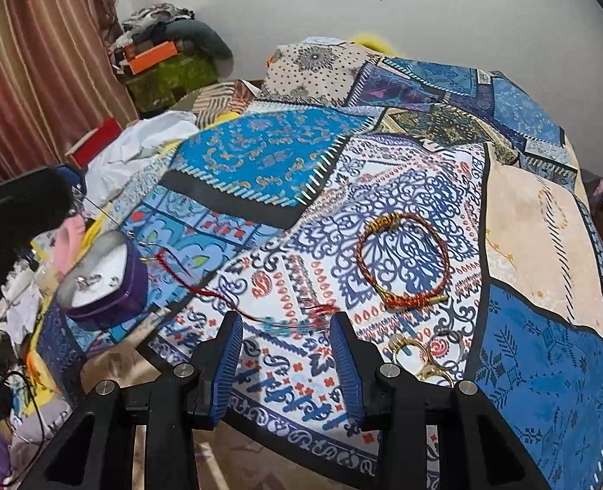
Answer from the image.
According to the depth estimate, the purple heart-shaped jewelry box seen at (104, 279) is 7.8 inches from the camera.
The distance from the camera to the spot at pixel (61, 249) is 20.8 inches.
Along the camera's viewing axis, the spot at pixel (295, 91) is 21.0 inches out.
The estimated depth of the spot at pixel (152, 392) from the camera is 2.4 inches.
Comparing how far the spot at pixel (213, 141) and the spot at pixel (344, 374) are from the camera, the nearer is the spot at pixel (344, 374).
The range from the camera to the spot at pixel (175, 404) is 2.3 inches.
